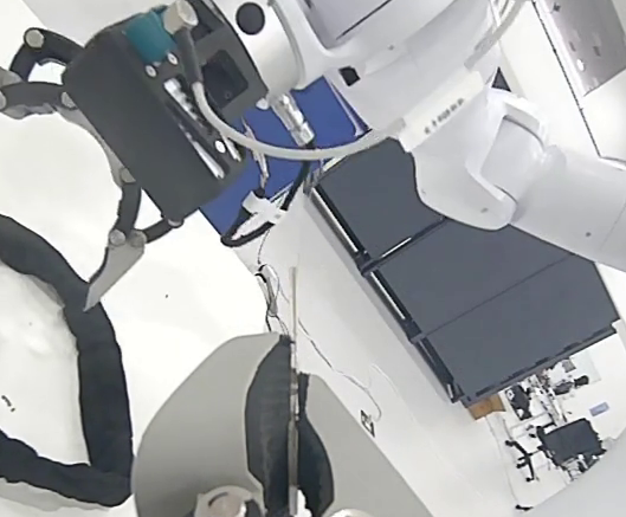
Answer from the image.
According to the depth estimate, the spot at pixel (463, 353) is 4.4 metres from the camera.
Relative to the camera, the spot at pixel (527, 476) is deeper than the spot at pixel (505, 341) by 1.2 metres.
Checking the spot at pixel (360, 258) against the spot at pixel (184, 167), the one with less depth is the spot at pixel (184, 167).
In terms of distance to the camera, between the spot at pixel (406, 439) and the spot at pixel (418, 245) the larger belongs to the spot at pixel (418, 245).
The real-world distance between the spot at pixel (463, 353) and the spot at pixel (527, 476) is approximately 2.1 metres.
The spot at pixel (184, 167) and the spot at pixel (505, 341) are 4.5 metres apart.
